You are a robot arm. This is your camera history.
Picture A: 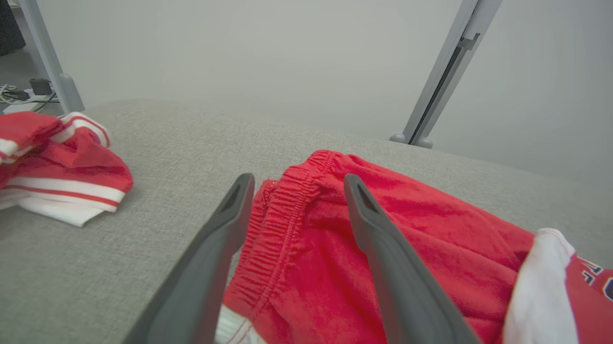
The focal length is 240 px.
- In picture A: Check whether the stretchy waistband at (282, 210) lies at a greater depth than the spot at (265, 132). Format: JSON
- {"result": false}
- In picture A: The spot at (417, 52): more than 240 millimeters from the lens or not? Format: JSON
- {"result": true}
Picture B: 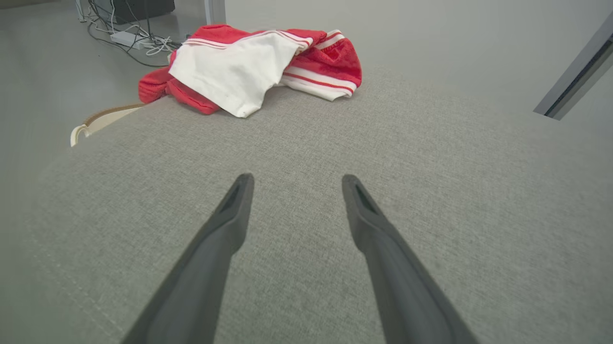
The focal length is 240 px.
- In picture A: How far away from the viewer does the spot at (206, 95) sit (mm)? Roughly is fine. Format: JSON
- {"result_mm": 644}
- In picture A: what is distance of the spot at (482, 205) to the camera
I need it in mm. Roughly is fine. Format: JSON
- {"result_mm": 233}
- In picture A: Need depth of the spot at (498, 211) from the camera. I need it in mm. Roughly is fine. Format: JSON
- {"result_mm": 229}
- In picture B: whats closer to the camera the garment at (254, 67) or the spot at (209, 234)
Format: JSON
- {"result": "spot at (209, 234)"}
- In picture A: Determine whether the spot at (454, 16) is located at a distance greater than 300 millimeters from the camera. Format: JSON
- {"result": true}
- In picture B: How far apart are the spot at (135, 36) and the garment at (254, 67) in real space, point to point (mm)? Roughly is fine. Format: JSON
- {"result_mm": 1607}
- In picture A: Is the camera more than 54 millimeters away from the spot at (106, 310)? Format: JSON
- {"result": true}
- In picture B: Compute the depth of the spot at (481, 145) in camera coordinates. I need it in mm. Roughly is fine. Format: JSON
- {"result_mm": 233}
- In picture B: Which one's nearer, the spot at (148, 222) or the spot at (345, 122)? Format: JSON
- {"result": "spot at (148, 222)"}
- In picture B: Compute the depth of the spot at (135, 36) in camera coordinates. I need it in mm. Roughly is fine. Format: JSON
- {"result_mm": 1346}
